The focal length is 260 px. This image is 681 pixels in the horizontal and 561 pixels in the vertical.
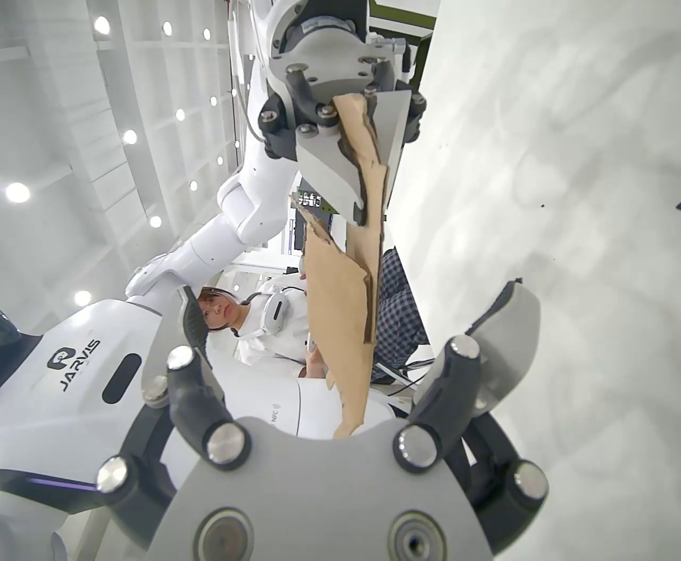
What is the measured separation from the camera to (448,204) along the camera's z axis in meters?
0.373

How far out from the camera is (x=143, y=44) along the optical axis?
3828mm

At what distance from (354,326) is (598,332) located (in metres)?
0.171

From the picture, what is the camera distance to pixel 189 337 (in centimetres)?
8.8

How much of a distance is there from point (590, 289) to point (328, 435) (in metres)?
0.385

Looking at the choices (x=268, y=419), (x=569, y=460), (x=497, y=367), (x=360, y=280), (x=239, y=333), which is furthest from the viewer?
(x=239, y=333)

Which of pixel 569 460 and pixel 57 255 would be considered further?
pixel 57 255

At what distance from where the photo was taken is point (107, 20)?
3.191 meters

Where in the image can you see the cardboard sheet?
(341, 318)

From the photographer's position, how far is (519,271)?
0.762 feet

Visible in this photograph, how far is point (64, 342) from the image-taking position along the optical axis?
31.9 centimetres

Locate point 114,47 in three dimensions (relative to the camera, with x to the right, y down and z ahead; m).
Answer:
(-3.284, -3.351, 3.410)

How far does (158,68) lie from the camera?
4.197 m

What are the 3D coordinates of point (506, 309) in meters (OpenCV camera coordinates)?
(0.053, 0.013, 0.075)

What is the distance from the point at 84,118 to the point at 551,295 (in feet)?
17.309

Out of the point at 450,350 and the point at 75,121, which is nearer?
the point at 450,350

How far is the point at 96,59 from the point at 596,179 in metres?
5.537

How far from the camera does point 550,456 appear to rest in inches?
6.92
